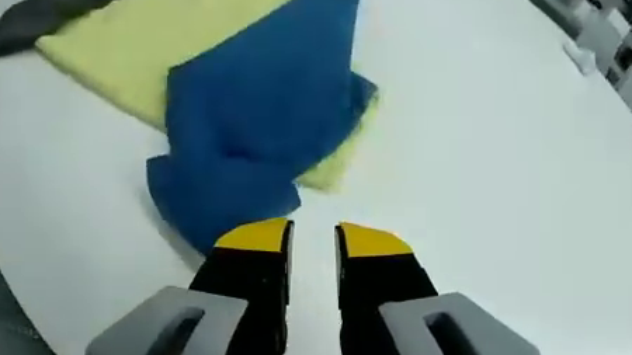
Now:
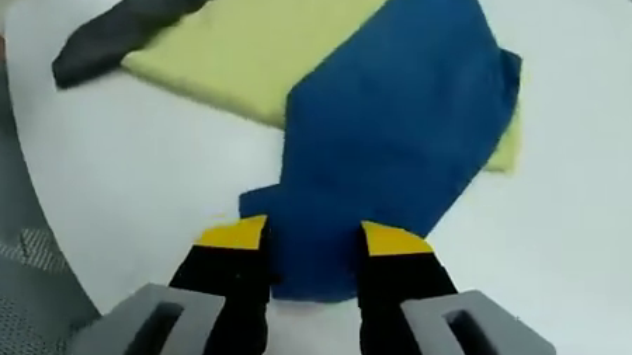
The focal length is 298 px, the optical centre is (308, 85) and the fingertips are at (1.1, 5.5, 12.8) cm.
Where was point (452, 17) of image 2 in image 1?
[319, 38]
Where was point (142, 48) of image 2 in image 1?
[54, 33]
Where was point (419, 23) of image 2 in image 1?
[282, 40]
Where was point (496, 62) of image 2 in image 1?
[346, 84]
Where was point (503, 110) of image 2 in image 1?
[340, 128]
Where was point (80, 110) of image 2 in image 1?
[1, 81]
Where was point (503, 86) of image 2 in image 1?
[348, 106]
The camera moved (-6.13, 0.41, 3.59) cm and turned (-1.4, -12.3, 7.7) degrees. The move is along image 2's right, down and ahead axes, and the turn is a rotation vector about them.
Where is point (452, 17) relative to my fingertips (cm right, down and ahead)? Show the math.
In image 1: (319, 38)
Lens distortion: too large to triangulate
Depth by eye ≈ 23.0 cm
Right of the camera ≈ 12.4 cm
Down from the camera ≈ -5.8 cm
Offset = (right, down, depth) − fingertips = (12.4, -5.8, 23.0) − (1.1, 5.5, 12.8) = (11.3, -11.3, 10.2) cm
If I closed now, would that point be between the fingertips? no
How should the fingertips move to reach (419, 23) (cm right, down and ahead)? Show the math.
In image 1: (282, 40)
Lens distortion: too large to triangulate
Depth by eye ≈ 22.8 cm
Right of the camera ≈ 9.0 cm
Down from the camera ≈ -5.1 cm
Offset = (right, down, depth) − fingertips = (9.0, -5.1, 22.8) − (1.1, 5.5, 12.8) = (7.9, -10.6, 10.0) cm
If I closed now, would that point be between the fingertips? no
